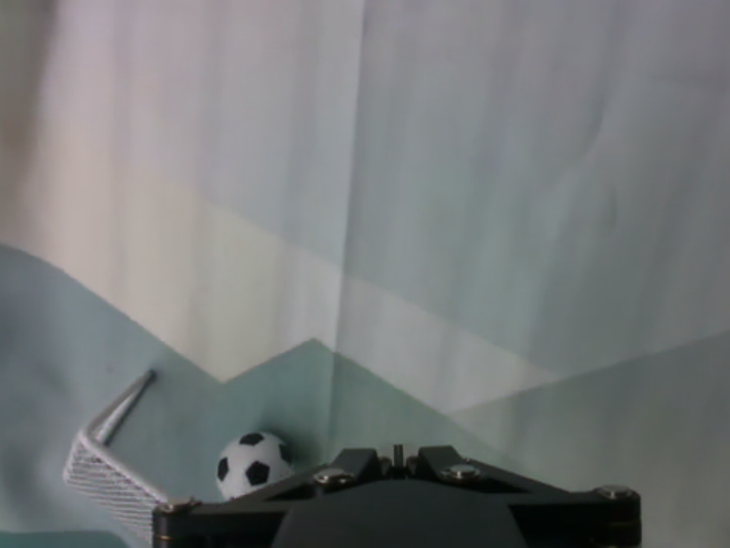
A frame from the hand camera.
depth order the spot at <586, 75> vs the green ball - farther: Green ball not visible.
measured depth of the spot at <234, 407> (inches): 13
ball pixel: <254, 463>
